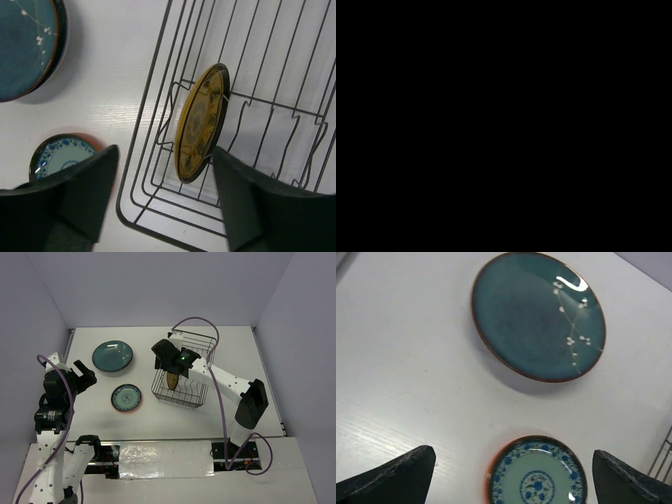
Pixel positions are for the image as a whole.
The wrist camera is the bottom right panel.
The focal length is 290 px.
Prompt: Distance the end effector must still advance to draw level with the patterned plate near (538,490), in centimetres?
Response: 10.8 centimetres

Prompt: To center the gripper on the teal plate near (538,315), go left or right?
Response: right

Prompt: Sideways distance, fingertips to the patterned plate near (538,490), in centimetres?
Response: right by 2.7 centimetres

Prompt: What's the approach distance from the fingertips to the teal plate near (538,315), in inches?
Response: 12.9 inches

